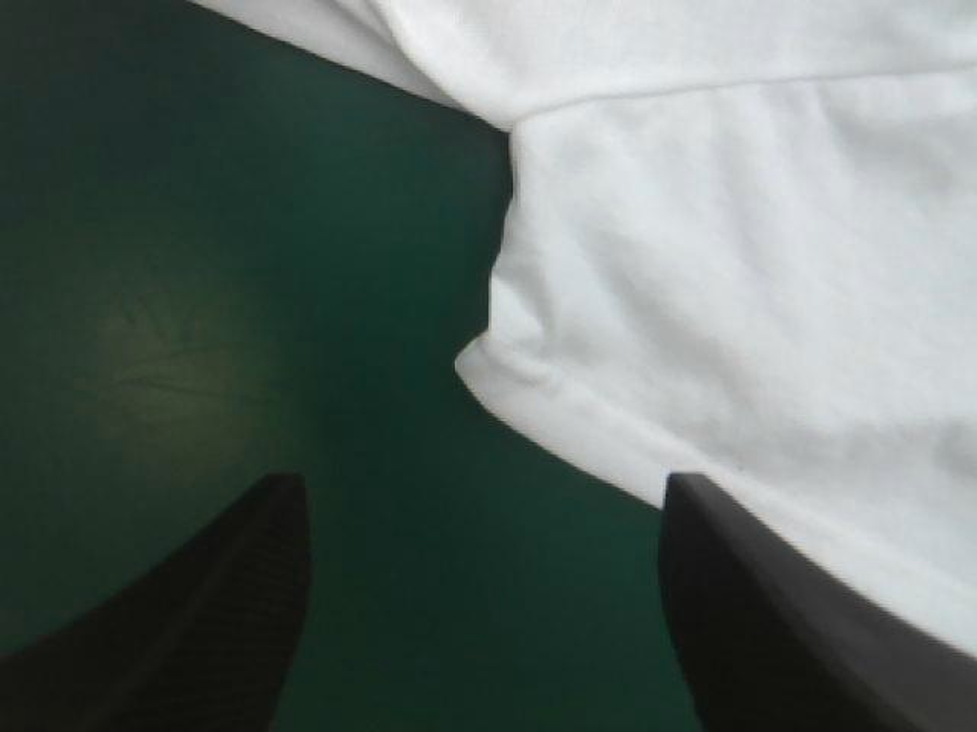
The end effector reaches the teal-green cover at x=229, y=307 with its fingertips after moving 6.7 centimetres to the left, 0.7 centimetres up and 8.8 centimetres forward.
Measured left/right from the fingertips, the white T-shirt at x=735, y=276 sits 6.5 centimetres to the right.
